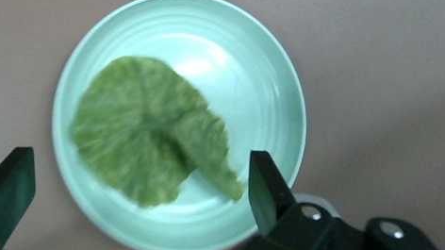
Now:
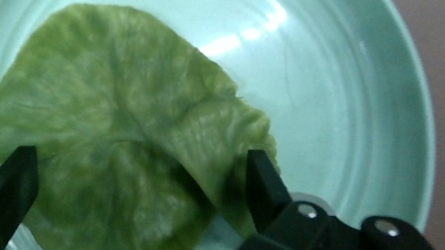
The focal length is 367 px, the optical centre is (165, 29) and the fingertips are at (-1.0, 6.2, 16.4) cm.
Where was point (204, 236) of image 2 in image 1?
[184, 183]
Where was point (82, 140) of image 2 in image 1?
[125, 128]
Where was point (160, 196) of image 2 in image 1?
[164, 159]
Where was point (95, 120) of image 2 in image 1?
[132, 118]
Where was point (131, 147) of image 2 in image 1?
[151, 133]
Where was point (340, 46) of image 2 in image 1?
[264, 84]
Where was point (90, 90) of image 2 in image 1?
[129, 101]
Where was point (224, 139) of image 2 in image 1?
[201, 130]
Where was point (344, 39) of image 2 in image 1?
[267, 80]
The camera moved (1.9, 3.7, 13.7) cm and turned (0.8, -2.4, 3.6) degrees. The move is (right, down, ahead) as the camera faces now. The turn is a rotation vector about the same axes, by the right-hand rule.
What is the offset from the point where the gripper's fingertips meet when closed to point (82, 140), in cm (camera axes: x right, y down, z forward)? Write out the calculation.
Same point in image 1: (125, 128)
Lens distortion: small
Corrected for the turn = (125, 128) rotated by (-0.8, 2.4, -3.6) degrees = (147, 135)
Shift in x = 147 - 82 = 65 px
Pixels from centre = 147 - 165 = -18 px
Depth = (focal length * move right - pixels from centre * move ahead) / shift = (367 * 1.9 - (-18) * 13.7) / 65 = (697.3 - (-246.6)) / 65 = 943.9 / 65 = 14.5 cm
Right of the camera = (x - centre x) * depth / focal length = (82 - 165) * 14.5 / 367 = -3.3 cm
Down from the camera = (y - centre y) * depth / focal length = (140 - 29) * 14.5 / 367 = 4.4 cm
From the fingertips = (right, down, depth) - fingertips = (-3.3, 4.4, 14.5) - (-1.0, 6.2, 16.4) = (-2.3, -1.8, -1.9) cm
If I closed now, would that point be between the fingertips? no
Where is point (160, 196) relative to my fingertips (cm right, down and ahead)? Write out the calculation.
Same point in image 1: (164, 159)
Lens distortion: small
Corrected for the turn = (164, 159) rotated by (-0.8, 2.4, -3.6) degrees = (188, 164)
Shift in y = 164 - 196 = -32 px
Pixels from centre = 164 - 29 = 135 px
Depth = (focal length * move down - pixels from centre * move ahead) / shift = (367 * 3.7 - 135 * 13.7) / (-32) = (1357.9 - 1849.5) / (-32) = -491.6 / (-32) = 15.4 cm
Right of the camera = (x - centre x) * depth / focal length = (160 - 165) * 15.4 / 367 = -0.2 cm
Down from the camera = (y - centre y) * depth / focal length = (196 - 29) * 15.4 / 367 = 7.0 cm
From the fingertips = (right, down, depth) - fingertips = (-0.2, 7.0, 15.4) - (-1.0, 6.2, 16.4) = (0.8, 0.8, -1.0) cm
If I closed now, would that point be between the fingertips? yes
